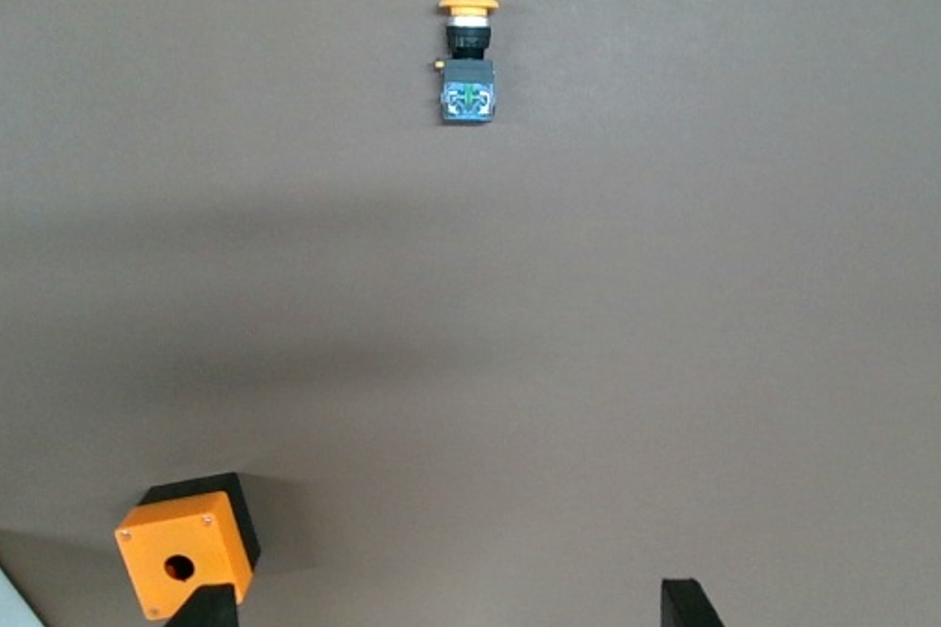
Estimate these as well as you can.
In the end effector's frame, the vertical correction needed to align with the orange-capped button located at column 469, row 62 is 20 cm up.
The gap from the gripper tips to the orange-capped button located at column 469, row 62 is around 38 cm.
